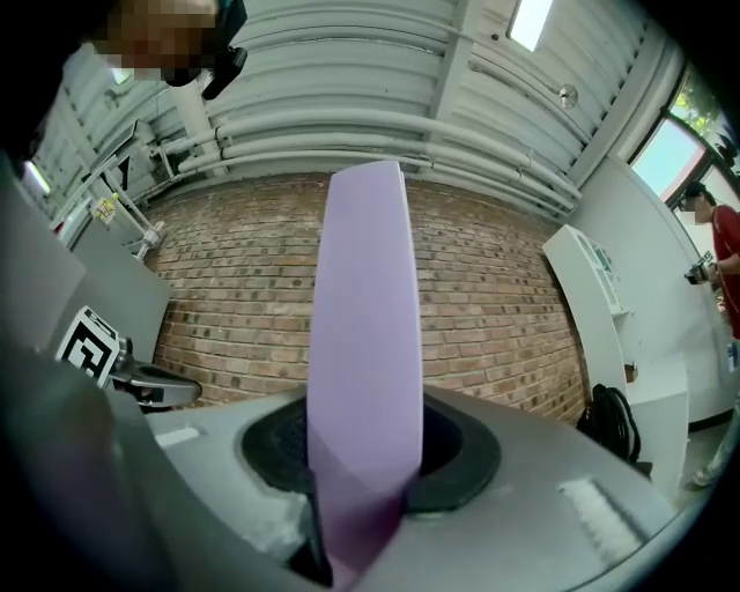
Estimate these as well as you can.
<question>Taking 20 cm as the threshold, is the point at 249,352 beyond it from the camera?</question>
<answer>Yes</answer>
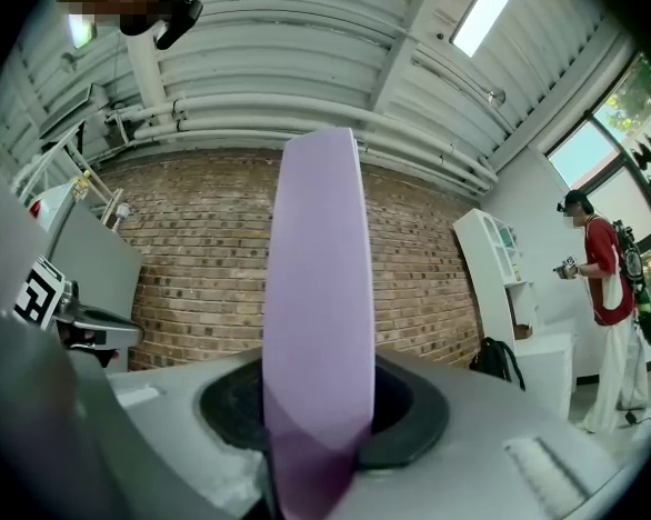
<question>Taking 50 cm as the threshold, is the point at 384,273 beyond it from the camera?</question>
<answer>Yes</answer>
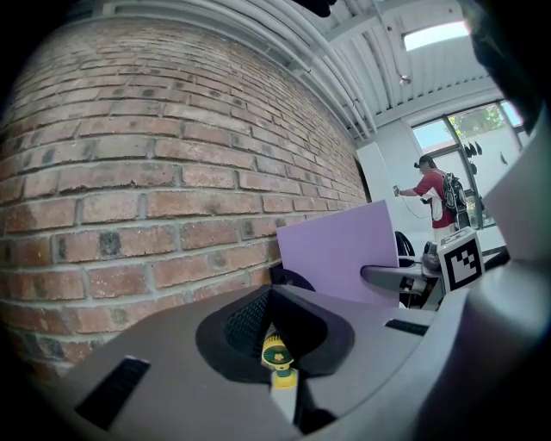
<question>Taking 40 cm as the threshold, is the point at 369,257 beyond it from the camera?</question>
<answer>No</answer>
